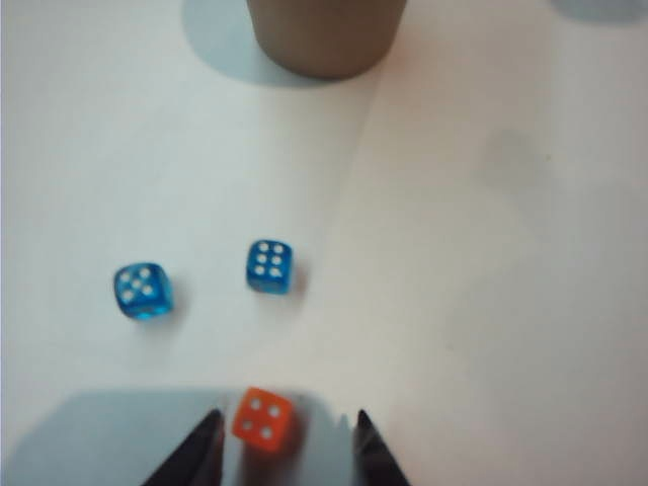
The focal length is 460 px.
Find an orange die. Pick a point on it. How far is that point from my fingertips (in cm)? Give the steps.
Where the fingertips would meet: at (287, 428), depth ≈ 9.5 cm
Orange die: at (261, 420), depth ≈ 10.8 cm
Forward = object depth − fingertip depth = 10.8 − 9.5 = 1.3 cm
Right of the fingertips ≈ -0.7 cm
Down from the fingertips ≈ 0.4 cm
Total distance = √(forward² + right² + down²) = √(1.3² + (-0.7)² + 0.4²) = 1.5 cm
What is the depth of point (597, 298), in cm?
13.8
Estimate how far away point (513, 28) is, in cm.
17.9
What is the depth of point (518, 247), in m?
0.143
